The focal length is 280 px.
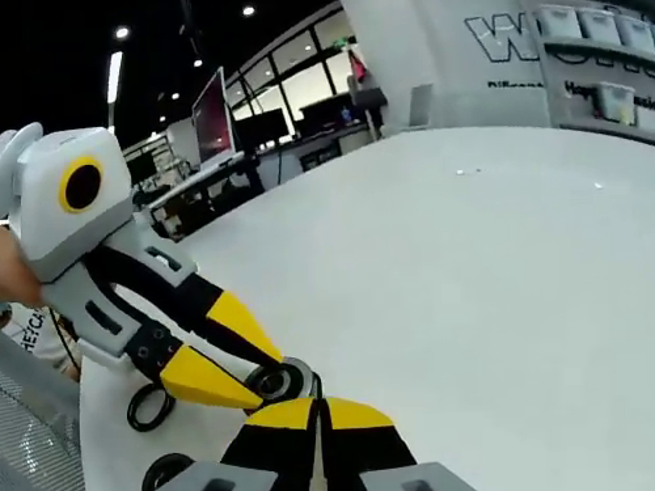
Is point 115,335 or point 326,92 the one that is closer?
point 115,335

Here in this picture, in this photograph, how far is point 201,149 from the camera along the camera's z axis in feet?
2.71

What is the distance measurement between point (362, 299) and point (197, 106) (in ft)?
2.93

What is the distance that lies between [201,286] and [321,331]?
0.09m

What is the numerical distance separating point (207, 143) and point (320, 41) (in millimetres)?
3338

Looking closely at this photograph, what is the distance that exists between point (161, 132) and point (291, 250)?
559.5 centimetres

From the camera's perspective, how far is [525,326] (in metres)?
0.13

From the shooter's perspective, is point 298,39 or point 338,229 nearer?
point 338,229

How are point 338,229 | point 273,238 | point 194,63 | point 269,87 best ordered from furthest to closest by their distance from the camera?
point 269,87 > point 194,63 > point 273,238 > point 338,229

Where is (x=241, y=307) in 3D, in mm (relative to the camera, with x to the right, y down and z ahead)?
(-46, 33, 143)

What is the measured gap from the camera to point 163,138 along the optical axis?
4211mm

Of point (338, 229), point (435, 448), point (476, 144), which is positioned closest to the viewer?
point (435, 448)

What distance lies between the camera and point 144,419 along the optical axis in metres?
0.14

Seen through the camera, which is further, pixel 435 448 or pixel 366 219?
pixel 366 219

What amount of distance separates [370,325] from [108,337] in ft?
0.50

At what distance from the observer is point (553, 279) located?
149 millimetres

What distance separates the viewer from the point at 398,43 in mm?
1865

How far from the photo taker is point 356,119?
247.8 cm

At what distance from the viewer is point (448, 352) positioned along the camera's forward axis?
135 mm

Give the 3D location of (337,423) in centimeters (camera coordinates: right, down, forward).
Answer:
(0.4, 6.0, 8.0)

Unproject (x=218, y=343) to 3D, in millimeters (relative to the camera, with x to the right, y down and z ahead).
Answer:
(-60, 54, 138)

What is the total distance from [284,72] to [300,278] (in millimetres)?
4360

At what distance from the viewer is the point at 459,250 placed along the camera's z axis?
21.9 cm
